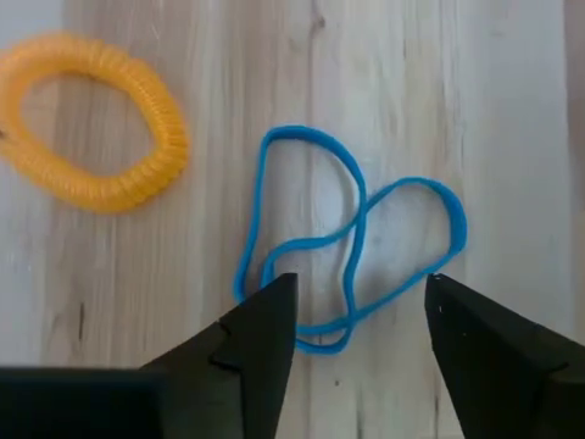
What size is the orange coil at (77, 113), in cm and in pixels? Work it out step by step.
True span ≈ 5.9 cm
Endpoints: (12, 48), (156, 192)
Apparent span = √((156 - 12)² + (192 - 48)²) = 204 px
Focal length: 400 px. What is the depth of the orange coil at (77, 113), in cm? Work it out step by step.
Depth = focal length · true span / apparent span = 400 · 5.9 / 204 = 11.6 cm
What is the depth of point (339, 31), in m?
0.136
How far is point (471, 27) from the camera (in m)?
0.146
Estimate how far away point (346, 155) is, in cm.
13.1
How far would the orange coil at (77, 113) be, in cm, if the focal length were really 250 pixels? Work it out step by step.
Depth = focal length · true span / apparent span = 250 · 5.9 / 204 = 7.2 cm
